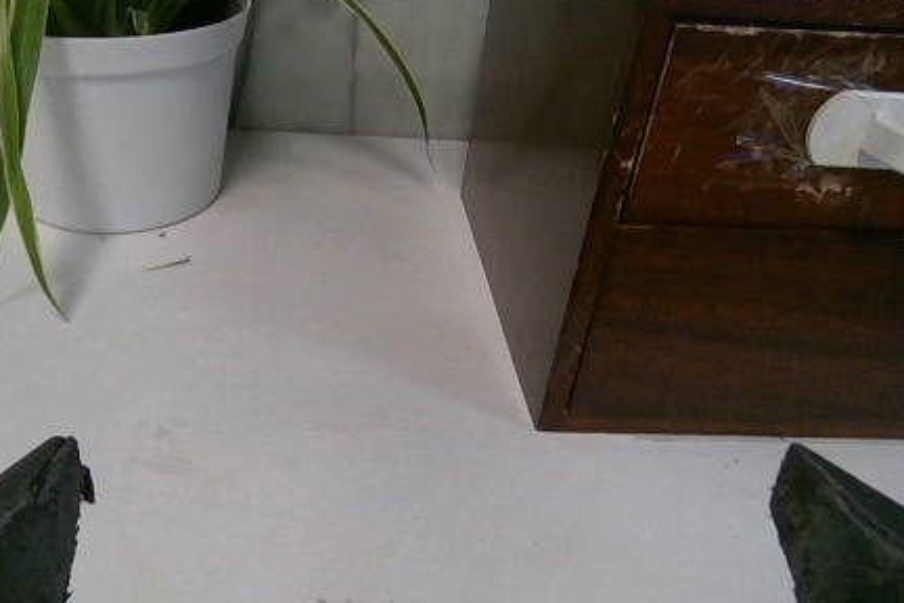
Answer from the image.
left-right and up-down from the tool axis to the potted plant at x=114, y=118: left 14 centimeters / down 8 centimeters
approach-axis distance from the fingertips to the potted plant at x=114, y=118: 41 centimeters
